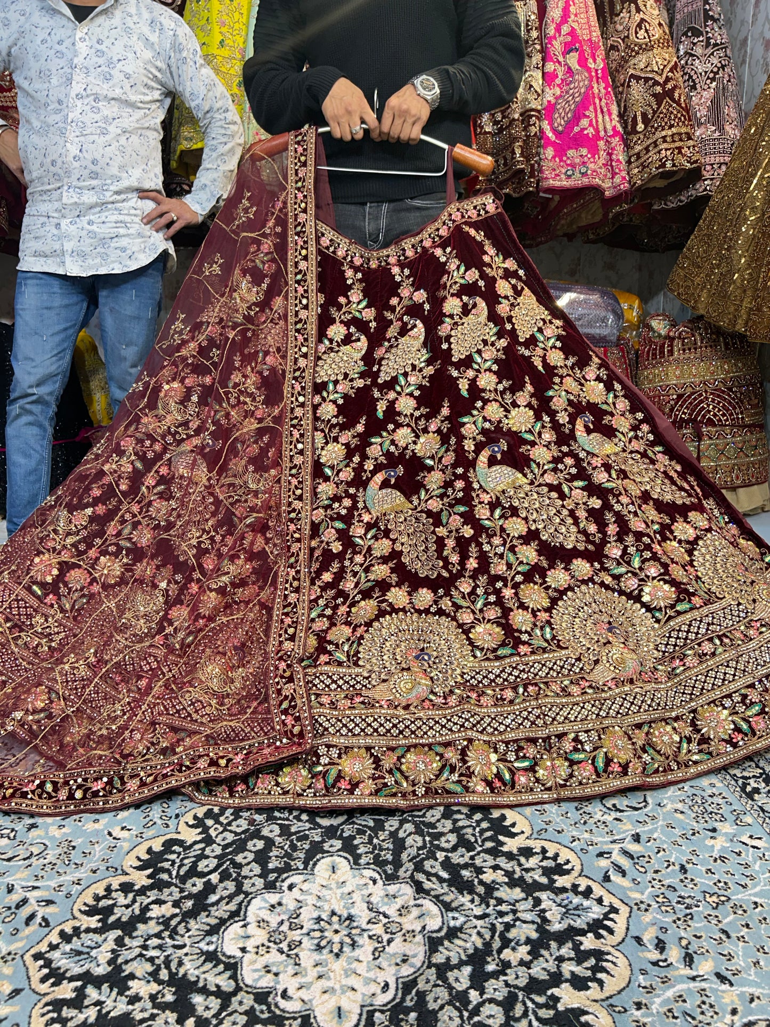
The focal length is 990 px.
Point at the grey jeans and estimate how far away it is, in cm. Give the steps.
Location: (387, 219)
Edges: (337, 229), (446, 205)
Apparent size = √((446 − 337)² + (229 − 205)²) = 112 px
Physical size ≈ 24.6 cm
Distance from the camera = focal length × physical size / apparent size = 990 × 24.6 / 112 = 217.4 cm
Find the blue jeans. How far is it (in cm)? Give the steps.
Location: (55, 352)
Edges: (9, 533), (161, 253)
Apparent size = √((161 − 9)² + (533 − 253)²) = 319 px
Physical size ≈ 82.3 cm
Distance from the camera = focal length × physical size / apparent size = 990 × 82.3 / 319 = 255.4 cm
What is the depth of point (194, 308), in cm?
212.8
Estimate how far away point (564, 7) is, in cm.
304.9
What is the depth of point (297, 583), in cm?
190.8
